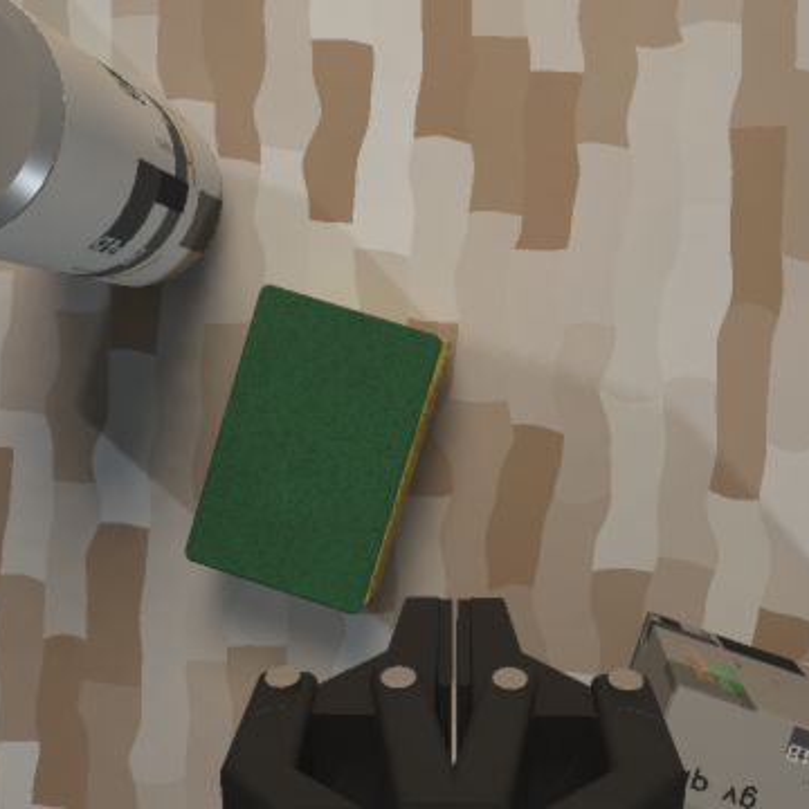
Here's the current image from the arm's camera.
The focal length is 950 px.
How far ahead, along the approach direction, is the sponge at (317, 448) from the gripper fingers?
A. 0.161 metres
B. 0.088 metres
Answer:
A
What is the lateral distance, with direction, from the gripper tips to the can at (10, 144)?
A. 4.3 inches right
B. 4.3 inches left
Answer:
B
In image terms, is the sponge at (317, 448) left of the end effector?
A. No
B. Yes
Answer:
B
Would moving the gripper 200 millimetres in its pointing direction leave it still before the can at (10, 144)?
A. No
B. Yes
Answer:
A
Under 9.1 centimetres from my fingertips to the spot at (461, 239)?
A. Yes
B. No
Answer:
B
